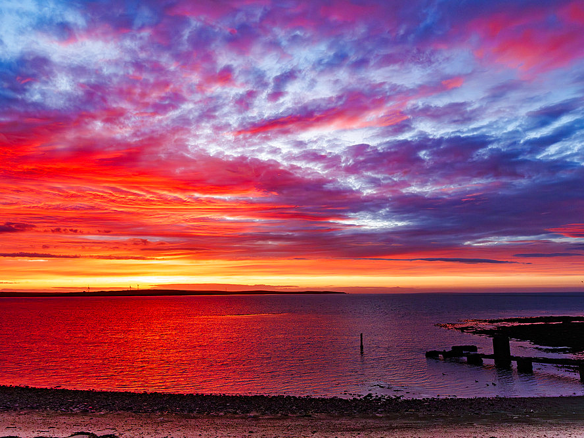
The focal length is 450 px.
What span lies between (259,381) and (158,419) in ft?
50.4

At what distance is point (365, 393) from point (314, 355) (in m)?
18.7

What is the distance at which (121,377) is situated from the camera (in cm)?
3693

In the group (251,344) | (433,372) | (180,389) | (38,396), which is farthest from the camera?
(251,344)

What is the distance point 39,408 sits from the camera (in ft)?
73.7

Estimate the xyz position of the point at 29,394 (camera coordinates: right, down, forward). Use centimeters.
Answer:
(-1539, 1035, 2661)

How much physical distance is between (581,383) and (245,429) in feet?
85.2

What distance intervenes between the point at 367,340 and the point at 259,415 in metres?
42.8

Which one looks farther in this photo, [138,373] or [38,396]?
[138,373]

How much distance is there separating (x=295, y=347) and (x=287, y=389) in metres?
23.3

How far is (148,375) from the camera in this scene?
1480 inches

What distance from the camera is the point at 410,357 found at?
153 ft

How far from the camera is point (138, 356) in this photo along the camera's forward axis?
4884 centimetres

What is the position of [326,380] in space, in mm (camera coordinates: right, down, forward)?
(2605, 12361, 34573)

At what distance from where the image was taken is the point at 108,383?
113ft

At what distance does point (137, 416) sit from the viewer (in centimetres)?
2101

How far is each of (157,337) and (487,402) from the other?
5655cm

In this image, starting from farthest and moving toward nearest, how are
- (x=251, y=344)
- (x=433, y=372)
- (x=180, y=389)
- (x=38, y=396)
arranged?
(x=251, y=344) → (x=433, y=372) → (x=180, y=389) → (x=38, y=396)

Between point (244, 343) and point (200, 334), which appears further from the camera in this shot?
point (200, 334)

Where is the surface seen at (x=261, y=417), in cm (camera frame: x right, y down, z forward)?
(-140, 925, 2110)

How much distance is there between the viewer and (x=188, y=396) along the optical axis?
2732cm

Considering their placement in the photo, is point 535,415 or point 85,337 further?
point 85,337

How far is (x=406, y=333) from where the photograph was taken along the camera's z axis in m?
73.1
